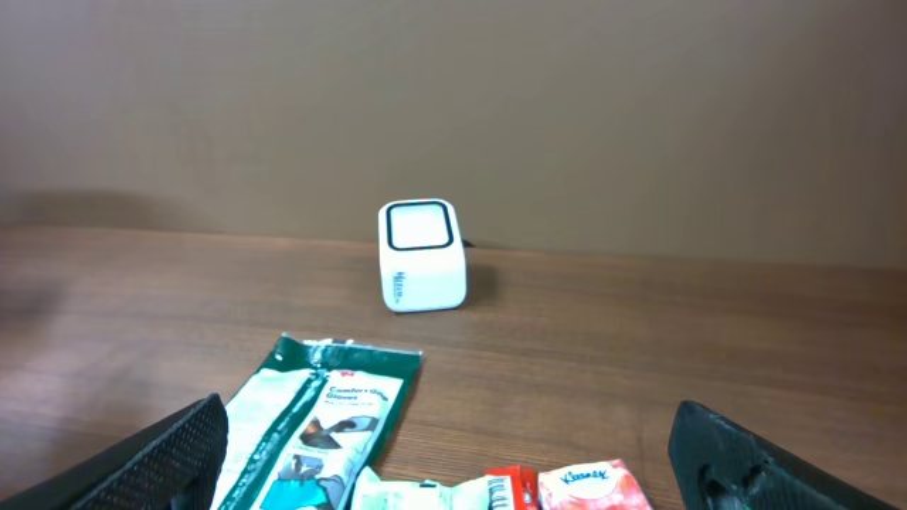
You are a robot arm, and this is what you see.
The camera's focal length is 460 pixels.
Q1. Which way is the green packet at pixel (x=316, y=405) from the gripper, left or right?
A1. From what I can see, left.

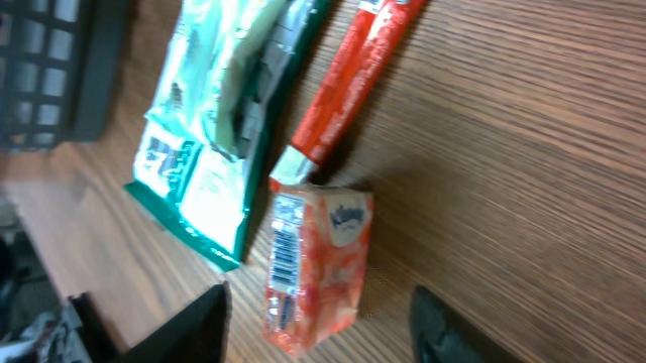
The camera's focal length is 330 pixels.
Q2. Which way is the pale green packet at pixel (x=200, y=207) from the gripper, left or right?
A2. From what I can see, left.

